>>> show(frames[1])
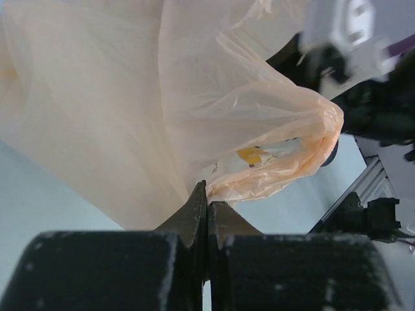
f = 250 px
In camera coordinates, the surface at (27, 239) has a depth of 30.0 centimetres.
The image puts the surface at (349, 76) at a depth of 19.0 centimetres.
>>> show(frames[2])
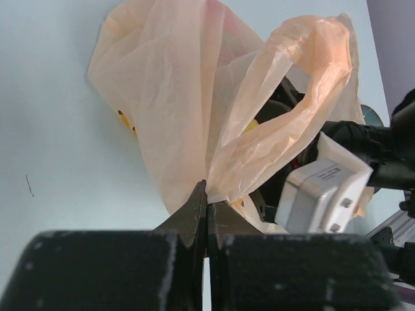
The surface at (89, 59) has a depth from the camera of 32.2 centimetres.
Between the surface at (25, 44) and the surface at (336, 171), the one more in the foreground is the surface at (336, 171).
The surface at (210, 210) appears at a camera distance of 10.2 centimetres.
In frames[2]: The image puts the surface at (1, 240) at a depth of 26.1 centimetres.
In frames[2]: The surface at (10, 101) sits 27.7 centimetres from the camera.
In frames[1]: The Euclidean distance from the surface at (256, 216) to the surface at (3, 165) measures 40.3 centimetres.
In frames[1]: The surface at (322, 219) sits 59.7 centimetres from the camera.
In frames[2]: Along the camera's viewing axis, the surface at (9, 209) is 26.8 centimetres out.
